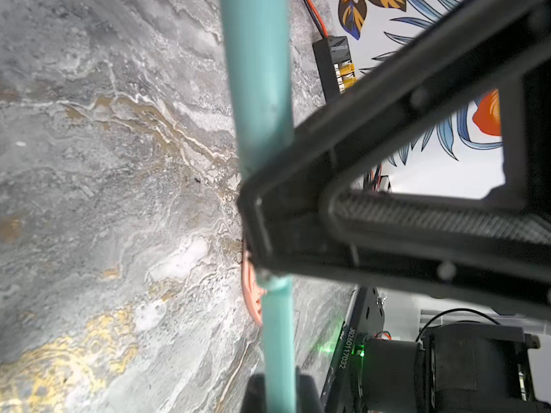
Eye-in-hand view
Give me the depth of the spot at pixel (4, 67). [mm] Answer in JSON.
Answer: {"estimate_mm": 113}
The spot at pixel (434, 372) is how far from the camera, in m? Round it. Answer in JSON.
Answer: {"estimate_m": 0.27}
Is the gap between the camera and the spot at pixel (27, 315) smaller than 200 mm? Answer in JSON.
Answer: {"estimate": true}
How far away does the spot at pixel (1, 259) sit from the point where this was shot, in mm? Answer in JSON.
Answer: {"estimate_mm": 107}
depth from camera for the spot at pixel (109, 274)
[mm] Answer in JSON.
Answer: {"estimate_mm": 136}
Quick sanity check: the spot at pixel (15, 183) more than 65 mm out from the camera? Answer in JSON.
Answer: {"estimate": true}
